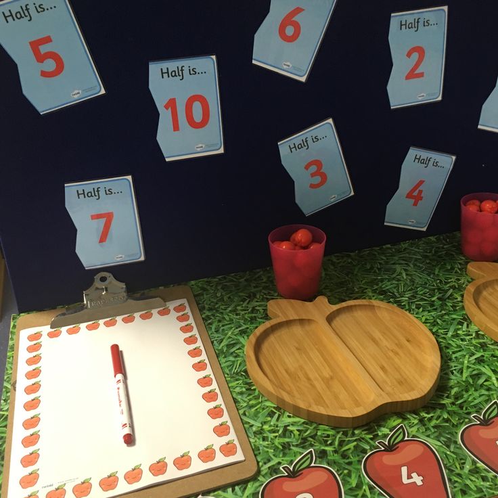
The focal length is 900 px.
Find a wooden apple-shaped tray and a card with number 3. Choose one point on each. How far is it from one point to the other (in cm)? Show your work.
Wooden apple-shaped tray: at (343, 360), depth ≈ 111.7 cm
Card with number 3: at (316, 167), depth ≈ 126.8 cm
Gap in the image plane ≈ 25.5 cm
Depth gap = 126.8 - 111.7 = 15.1 cm
Total distance = sqrt(gap in the image plane^2 + depth gap^2) = sqrt(25.5^2 + 15.1^2) = 29.6 cm
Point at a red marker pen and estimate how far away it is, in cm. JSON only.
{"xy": [122, 396], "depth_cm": 107.3}
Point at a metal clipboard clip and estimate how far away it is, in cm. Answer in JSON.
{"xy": [105, 302], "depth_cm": 122.3}
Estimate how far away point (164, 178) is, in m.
1.210
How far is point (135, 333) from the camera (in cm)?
118.6
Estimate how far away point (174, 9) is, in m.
1.119
